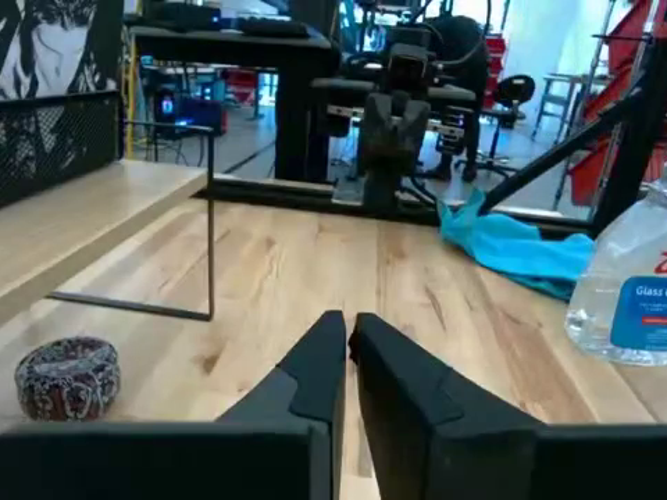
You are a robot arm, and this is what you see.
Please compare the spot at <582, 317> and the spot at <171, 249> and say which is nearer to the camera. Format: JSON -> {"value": "spot at <582, 317>"}
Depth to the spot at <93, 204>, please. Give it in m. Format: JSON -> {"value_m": 0.283}
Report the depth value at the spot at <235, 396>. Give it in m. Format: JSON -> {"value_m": 0.349}
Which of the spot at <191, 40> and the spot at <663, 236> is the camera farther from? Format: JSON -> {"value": "spot at <191, 40>"}
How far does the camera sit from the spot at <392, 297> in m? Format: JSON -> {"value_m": 0.522}
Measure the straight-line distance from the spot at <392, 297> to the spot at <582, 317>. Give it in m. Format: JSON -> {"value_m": 0.192}
